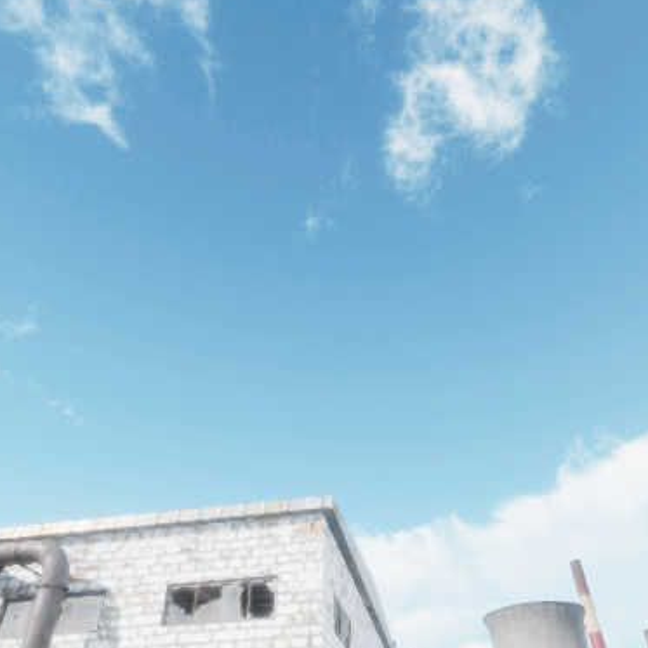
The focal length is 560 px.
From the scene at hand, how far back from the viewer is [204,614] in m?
21.5

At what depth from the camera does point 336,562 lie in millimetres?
14883

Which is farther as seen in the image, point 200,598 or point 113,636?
point 200,598

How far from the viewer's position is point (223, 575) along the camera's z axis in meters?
13.3

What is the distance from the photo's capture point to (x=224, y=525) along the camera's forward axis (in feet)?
46.7

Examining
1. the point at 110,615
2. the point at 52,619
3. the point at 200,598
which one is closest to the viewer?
the point at 52,619

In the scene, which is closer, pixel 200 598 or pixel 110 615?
pixel 110 615

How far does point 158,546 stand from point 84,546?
2181 millimetres

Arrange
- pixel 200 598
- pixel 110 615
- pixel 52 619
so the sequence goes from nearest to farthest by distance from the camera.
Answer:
pixel 52 619 → pixel 110 615 → pixel 200 598

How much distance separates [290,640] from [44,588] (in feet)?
19.6

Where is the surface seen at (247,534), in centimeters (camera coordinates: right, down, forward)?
(-198, 567, 1394)

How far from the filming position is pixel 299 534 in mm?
13648

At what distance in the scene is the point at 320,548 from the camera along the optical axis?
13.3 metres

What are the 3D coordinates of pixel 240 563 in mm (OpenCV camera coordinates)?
(-2098, 6234, 13394)

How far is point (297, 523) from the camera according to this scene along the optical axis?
1387 cm

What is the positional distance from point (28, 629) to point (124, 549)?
283cm

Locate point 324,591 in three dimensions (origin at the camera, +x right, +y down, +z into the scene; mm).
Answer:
(7, 6642, 12663)

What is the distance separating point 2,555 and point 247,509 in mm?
6118

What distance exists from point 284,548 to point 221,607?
21.8 ft

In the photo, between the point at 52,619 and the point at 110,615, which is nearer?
the point at 52,619

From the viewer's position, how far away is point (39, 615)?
12.2 m

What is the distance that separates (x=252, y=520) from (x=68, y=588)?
4654 mm

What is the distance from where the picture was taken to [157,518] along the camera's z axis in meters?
14.5
